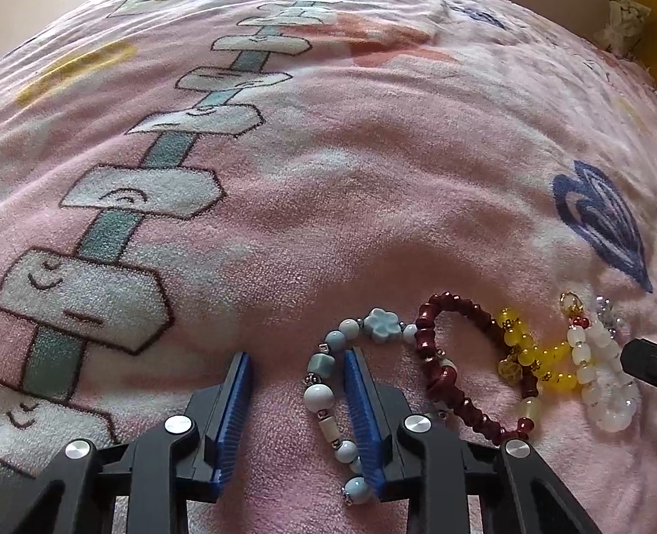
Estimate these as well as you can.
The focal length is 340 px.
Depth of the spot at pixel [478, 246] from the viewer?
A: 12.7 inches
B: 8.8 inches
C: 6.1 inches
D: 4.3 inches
C
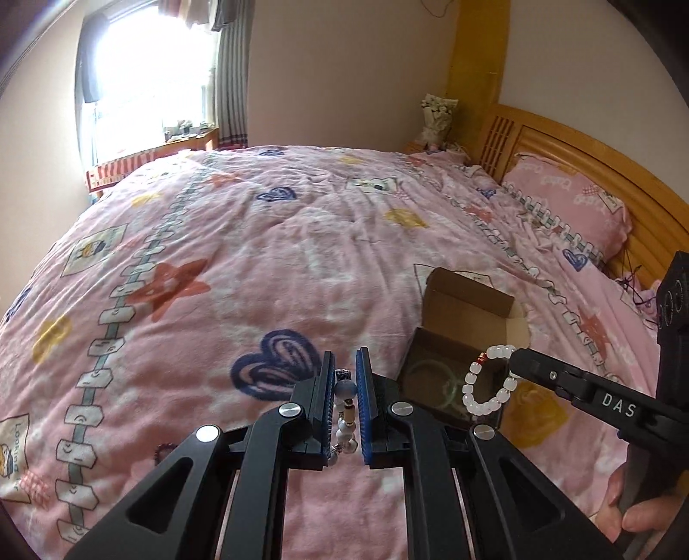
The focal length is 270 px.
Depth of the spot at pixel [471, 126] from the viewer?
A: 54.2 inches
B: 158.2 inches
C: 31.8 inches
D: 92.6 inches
A
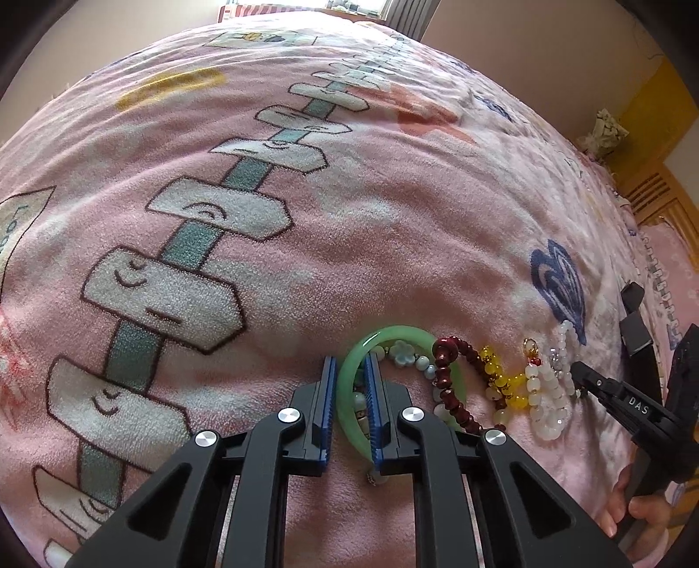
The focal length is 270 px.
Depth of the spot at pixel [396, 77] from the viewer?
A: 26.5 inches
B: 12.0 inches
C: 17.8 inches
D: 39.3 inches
B
